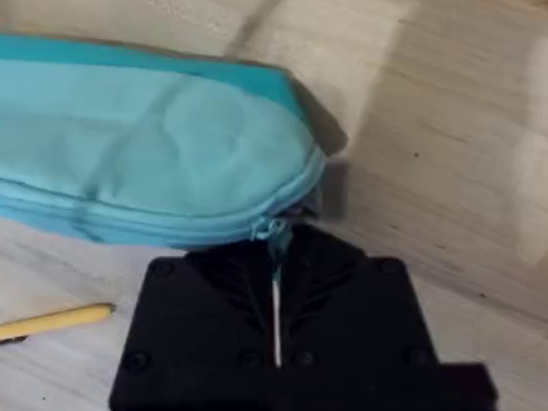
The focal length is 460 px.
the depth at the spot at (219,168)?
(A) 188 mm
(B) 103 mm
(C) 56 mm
A
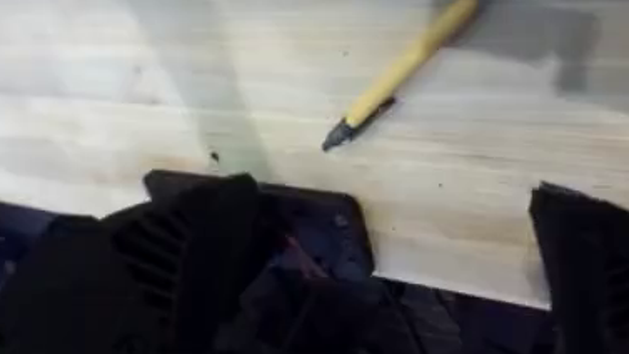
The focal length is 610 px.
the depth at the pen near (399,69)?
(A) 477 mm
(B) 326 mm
B
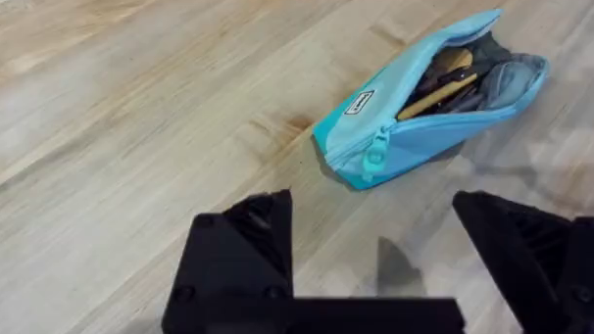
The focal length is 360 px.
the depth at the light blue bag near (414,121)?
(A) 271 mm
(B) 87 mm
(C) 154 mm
A
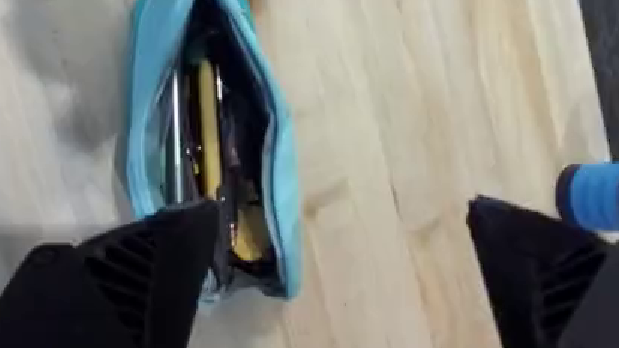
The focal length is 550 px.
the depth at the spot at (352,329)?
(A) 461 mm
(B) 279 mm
A
